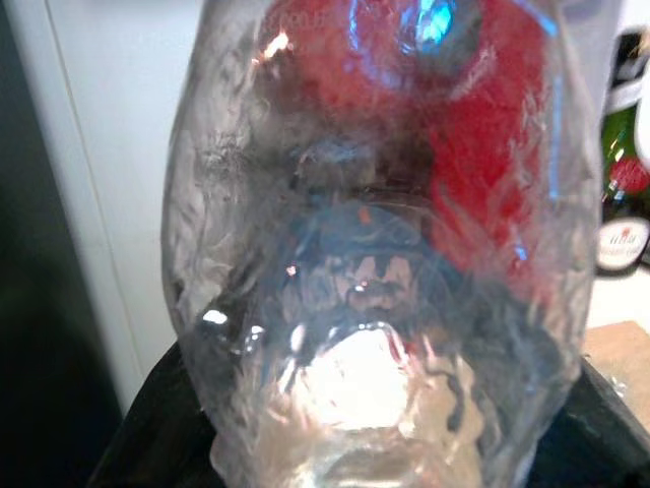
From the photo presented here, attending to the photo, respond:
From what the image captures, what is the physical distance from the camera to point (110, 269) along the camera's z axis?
1.695 ft

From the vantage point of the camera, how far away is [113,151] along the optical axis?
1.551ft

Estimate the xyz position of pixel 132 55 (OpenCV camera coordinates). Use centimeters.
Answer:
(-21.2, -20.3, 44.5)

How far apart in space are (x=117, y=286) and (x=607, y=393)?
55.7cm

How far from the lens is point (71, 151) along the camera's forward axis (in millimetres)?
469

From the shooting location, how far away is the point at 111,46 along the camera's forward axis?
441 millimetres

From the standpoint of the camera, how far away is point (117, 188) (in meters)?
0.48

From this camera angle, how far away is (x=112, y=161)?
47.6cm

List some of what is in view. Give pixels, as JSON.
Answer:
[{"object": "bottle", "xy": [375, 253]}]

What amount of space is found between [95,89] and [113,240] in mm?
173

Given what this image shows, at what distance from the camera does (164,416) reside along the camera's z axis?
2.54 inches

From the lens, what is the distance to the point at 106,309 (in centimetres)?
53.3

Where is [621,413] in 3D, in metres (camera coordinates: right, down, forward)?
(0.043, 0.025, 0.061)
